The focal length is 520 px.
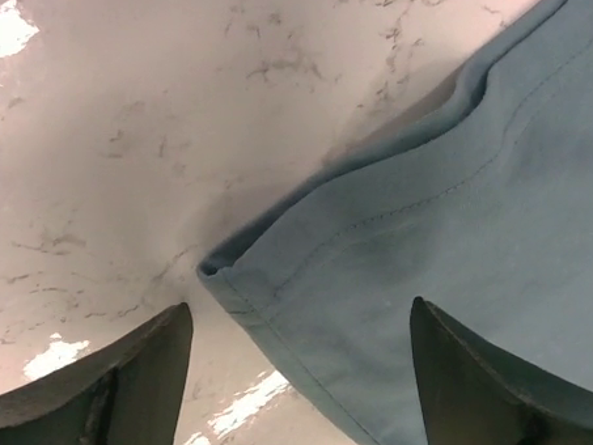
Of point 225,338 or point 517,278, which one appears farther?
point 517,278

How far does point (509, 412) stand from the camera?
2.99 inches

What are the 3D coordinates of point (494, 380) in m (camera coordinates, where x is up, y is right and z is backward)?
(-0.027, 0.034, -0.087)

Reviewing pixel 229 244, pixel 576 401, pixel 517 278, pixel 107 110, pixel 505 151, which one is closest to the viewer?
pixel 576 401

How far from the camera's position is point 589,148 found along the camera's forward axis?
0.181 metres

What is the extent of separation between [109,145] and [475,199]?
0.379 ft

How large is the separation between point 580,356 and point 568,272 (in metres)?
0.047

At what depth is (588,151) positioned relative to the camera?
181 millimetres

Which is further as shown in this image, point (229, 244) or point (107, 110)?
point (229, 244)

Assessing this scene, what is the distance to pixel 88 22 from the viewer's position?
119 mm

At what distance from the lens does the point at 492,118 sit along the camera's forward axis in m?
0.163

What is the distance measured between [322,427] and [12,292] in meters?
0.114

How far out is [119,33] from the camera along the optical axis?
122 mm

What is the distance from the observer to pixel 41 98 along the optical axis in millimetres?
121

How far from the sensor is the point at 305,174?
0.149 meters

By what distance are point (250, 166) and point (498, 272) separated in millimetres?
103

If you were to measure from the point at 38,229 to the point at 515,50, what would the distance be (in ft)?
0.477

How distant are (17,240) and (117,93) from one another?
4.5 centimetres

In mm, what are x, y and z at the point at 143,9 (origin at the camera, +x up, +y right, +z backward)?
(50, -36, -122)

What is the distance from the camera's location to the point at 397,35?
0.473ft

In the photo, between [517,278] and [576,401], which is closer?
[576,401]

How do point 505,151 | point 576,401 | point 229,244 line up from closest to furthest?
point 576,401
point 229,244
point 505,151

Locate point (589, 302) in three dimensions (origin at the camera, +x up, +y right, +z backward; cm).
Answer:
(-3.4, 12.2, -20.9)
